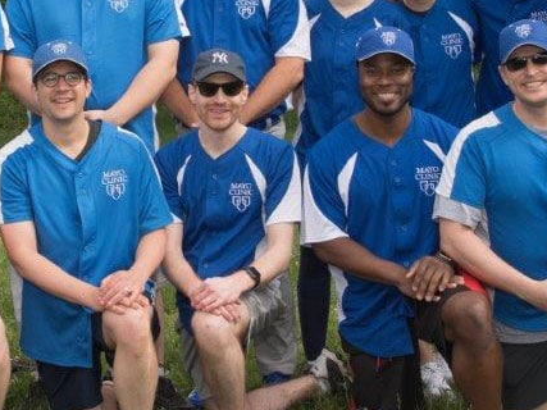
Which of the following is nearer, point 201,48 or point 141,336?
point 141,336

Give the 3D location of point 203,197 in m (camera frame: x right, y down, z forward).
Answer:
(-0.37, -0.04, 5.85)

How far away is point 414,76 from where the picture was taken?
258 inches

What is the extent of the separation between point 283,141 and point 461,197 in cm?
114

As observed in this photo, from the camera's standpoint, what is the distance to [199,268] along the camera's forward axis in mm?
5867

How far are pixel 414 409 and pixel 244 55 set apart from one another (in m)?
2.17

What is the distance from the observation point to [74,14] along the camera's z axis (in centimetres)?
605

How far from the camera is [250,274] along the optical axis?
5.69 m

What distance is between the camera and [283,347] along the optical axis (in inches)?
251

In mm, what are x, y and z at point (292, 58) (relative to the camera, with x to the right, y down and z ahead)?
(106, -838, 6467)

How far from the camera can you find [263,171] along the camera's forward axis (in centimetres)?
587

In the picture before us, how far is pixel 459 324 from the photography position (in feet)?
17.4

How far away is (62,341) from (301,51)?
2.23 meters

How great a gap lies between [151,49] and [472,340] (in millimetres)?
2335

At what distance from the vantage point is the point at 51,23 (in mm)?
6053

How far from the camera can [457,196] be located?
535cm

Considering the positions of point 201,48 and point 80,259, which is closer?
point 80,259

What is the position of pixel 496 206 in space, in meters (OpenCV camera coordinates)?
(1.03, 0.01, 5.38)

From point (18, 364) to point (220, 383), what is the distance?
220cm

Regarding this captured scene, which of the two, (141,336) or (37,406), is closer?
(141,336)

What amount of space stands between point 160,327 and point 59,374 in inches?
22.6
